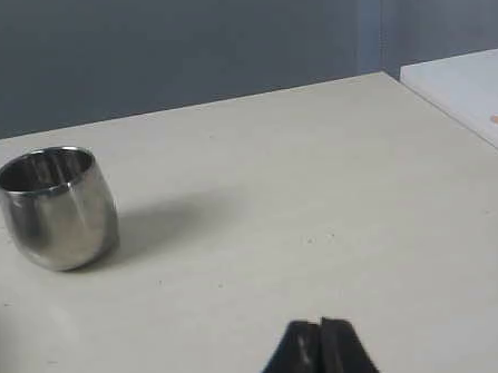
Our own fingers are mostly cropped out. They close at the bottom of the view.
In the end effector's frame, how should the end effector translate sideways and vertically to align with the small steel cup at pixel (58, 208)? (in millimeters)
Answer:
Shift 180 millimeters left and 59 millimeters down.
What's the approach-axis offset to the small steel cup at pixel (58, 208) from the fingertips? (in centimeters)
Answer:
Roughly 26.0 centimeters.
